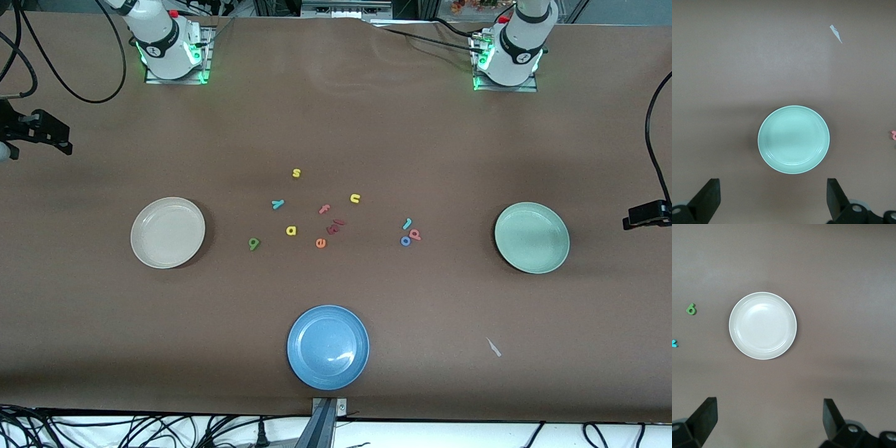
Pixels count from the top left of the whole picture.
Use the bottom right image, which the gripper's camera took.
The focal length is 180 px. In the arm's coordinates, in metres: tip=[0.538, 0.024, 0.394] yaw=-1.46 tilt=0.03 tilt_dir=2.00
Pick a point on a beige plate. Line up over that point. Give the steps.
Beige plate: at (763, 325)
Where the gripper would land: (782, 340)
Offset right in the image ≈ -0.056 m
Offset up in the image ≈ 0.045 m
Image right, in the arm's axes = (cos(yaw), sin(yaw)) = (cos(-1.46), sin(-1.46)) = (0.111, -0.994)
Image up, in the arm's axes = (-sin(yaw), cos(yaw)) = (0.994, 0.111)
Move = offset right × image right + offset up × image up = -0.056 × (0.111, -0.994) + 0.045 × (0.994, 0.111) = (0.039, 0.061) m
Goal = tip + move = (0.538, 0.024) + (0.039, 0.061) = (0.577, 0.085) m
Length of the move = √(0.039² + 0.061²) = 0.072 m
Lined up before moving (within 0.02 m)? 0.072 ≥ 0.02, so no
